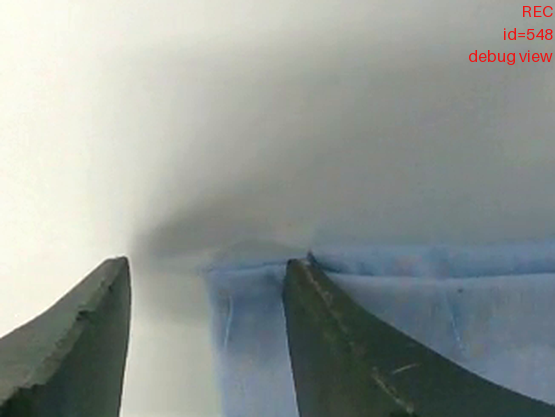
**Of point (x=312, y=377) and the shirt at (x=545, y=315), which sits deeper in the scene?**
shirt at (x=545, y=315)

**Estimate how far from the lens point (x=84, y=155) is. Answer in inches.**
6.0

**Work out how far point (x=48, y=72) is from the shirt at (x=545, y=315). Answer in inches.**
4.9

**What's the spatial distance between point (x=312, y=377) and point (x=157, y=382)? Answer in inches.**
3.2

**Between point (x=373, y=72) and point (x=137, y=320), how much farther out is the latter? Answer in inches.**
0.9

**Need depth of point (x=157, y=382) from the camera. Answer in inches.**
6.8

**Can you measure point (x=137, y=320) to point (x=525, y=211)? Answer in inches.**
3.8

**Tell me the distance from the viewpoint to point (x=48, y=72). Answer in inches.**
5.7

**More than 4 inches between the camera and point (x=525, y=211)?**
Yes

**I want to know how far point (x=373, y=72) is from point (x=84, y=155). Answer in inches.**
2.7

